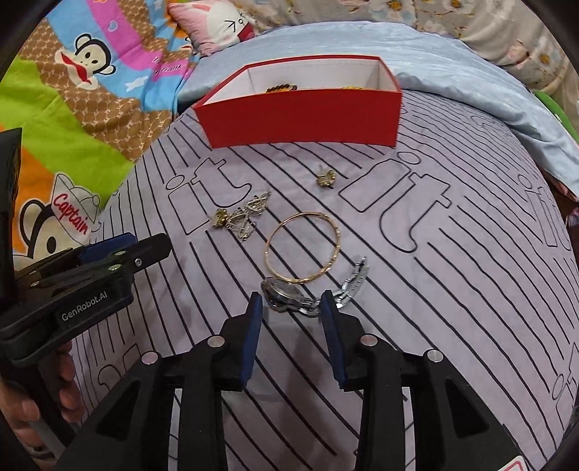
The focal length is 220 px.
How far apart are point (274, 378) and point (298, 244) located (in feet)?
0.322

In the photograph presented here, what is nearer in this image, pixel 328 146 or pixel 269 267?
pixel 269 267

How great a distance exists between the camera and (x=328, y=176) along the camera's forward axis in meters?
0.194

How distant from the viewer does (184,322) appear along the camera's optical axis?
0.153m

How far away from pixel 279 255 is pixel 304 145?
132 millimetres

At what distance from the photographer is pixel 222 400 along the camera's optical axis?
119mm

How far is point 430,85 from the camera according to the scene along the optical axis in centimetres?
25.7

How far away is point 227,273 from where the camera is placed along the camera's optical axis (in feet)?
0.553

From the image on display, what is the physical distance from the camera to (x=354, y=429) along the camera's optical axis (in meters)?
0.097

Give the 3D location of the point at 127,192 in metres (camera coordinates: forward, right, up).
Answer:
(0.257, -0.237, 0.074)

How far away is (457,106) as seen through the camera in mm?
249

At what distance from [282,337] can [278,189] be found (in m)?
0.128

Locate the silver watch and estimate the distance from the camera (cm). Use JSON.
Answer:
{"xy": [286, 299], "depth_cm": 14.4}

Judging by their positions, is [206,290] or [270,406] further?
[206,290]

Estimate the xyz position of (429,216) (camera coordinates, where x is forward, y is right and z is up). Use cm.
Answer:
(16.0, 11.5, 2.3)

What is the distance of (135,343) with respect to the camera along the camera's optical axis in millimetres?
147

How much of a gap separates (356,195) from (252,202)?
92 millimetres

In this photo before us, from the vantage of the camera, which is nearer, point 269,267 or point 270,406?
point 270,406
